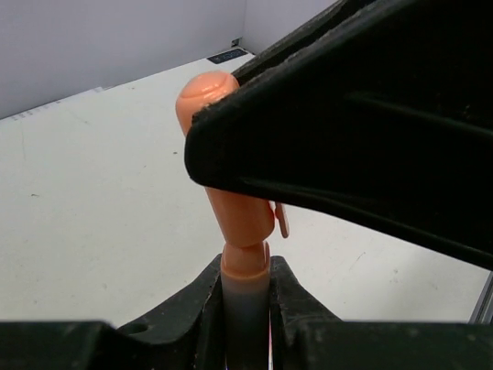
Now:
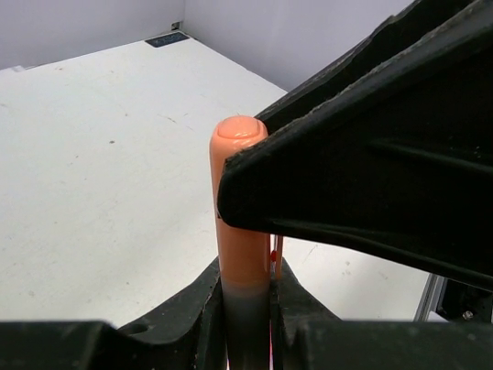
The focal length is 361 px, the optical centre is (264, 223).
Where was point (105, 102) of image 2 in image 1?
[170, 116]
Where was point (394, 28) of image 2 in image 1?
moved
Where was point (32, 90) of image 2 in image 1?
[109, 108]
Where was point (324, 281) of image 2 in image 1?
[371, 288]
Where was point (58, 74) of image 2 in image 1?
[130, 93]
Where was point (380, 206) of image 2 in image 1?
moved
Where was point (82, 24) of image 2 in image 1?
[152, 47]
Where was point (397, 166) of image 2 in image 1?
moved
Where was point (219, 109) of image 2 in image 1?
hidden
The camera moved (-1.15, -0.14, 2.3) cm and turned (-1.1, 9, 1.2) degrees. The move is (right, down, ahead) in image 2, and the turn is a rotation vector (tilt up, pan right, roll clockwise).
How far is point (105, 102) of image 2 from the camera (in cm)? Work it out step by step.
In image 1: (170, 116)
Lens distortion: small
Without the rotation = (170, 116) rotated by (1.1, -9, -1.2) degrees = (103, 105)
Shift in y = 105 − 102 = 3 px, too small to triangulate
Estimated depth ≈ 57.4 cm
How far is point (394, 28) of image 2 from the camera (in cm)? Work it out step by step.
In image 1: it moved, so can't triangulate
Estimated depth ≈ 9.0 cm
